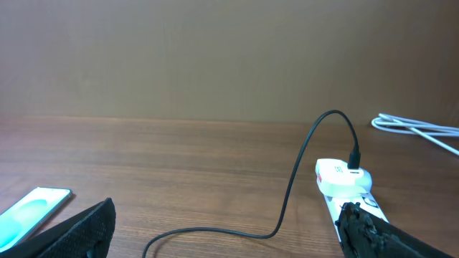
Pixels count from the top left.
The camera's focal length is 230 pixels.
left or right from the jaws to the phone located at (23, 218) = left
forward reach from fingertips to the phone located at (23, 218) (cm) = 17.4
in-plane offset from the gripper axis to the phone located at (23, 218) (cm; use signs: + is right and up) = -29.4, -18.4
